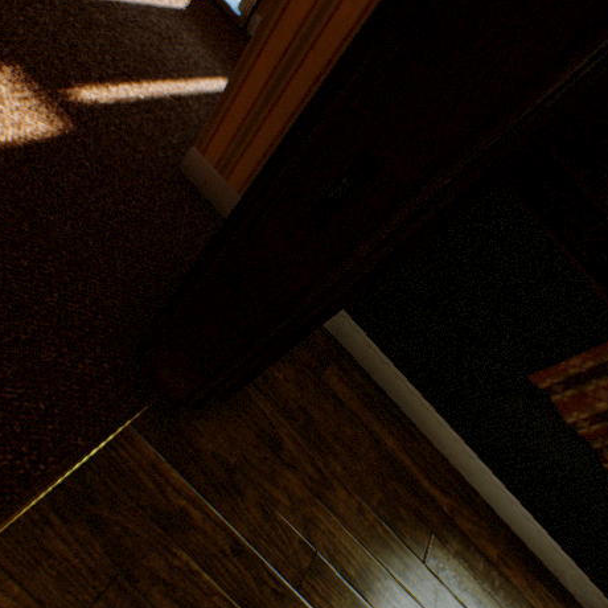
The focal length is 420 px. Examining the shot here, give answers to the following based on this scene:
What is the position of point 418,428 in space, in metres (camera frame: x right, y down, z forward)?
(0.63, 0.68, 2.24)

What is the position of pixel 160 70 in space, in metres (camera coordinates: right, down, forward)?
(-0.82, -1.35, 2.55)

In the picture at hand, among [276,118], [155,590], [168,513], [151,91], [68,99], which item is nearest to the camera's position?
[155,590]

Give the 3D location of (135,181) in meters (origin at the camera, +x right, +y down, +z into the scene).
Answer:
(-0.76, -0.56, 2.01)

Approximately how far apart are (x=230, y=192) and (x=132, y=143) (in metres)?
0.51

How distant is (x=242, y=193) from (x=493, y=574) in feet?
7.42

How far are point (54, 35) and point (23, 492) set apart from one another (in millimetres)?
2137

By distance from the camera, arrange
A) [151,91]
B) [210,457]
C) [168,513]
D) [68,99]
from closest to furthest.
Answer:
[168,513] → [210,457] → [68,99] → [151,91]

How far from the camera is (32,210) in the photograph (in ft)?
5.43

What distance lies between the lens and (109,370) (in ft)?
4.93

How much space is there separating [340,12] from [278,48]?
0.29m

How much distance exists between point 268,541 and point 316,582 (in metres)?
0.24

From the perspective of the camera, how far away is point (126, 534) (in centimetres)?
128

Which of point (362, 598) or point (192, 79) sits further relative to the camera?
point (192, 79)

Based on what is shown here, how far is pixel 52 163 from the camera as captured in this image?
1.81 meters

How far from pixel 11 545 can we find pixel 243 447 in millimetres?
729

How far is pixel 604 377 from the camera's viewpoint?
5.10ft

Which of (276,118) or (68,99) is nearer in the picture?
(276,118)

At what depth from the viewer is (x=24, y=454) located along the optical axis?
1254 mm

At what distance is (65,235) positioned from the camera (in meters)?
1.68

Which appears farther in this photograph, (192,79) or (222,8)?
(222,8)

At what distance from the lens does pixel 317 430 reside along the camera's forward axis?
6.13 feet

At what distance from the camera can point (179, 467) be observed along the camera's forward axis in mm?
1465
